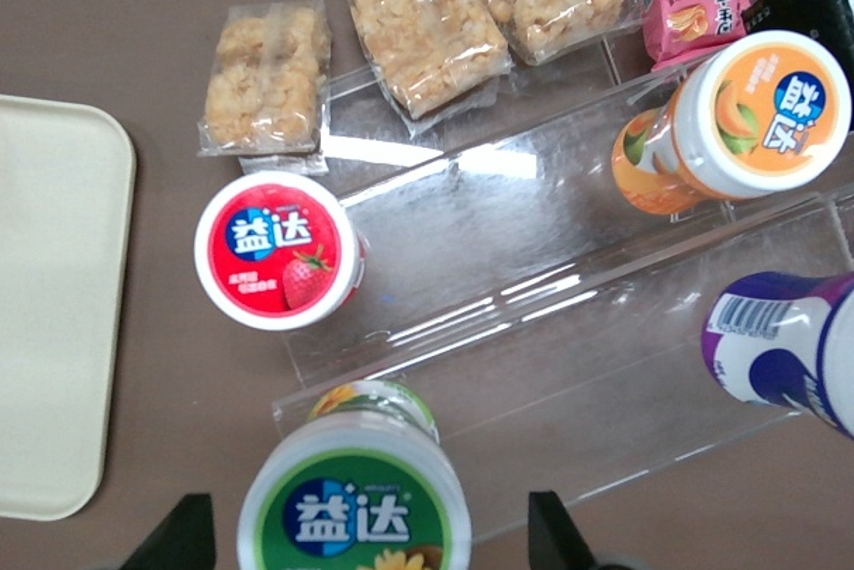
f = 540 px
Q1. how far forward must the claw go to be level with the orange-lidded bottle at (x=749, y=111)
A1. Roughly 2 in.

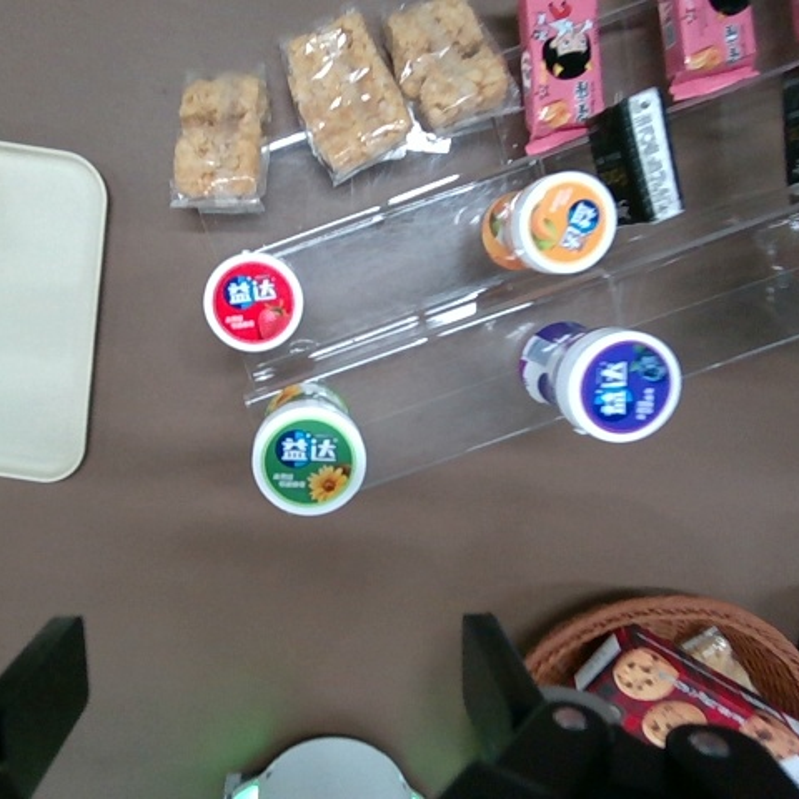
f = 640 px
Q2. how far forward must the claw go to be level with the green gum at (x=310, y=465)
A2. Roughly 6 in.

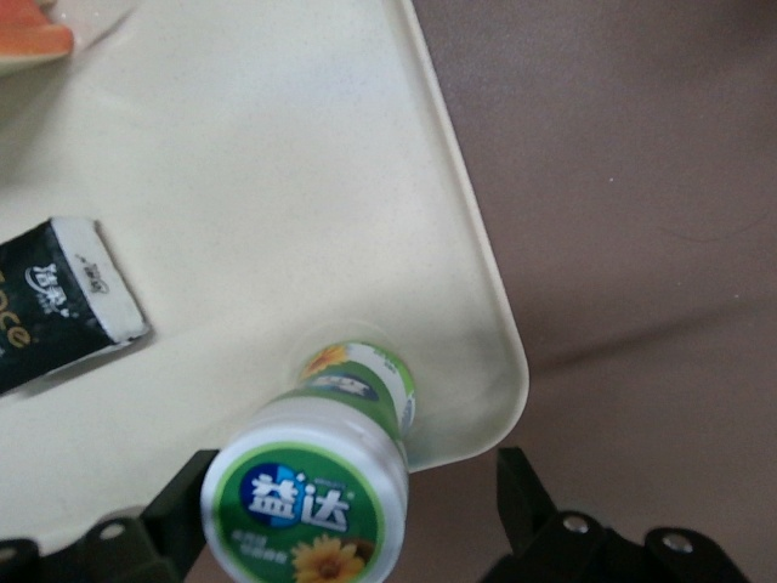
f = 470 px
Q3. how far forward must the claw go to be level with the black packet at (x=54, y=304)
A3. Roughly 1 in.

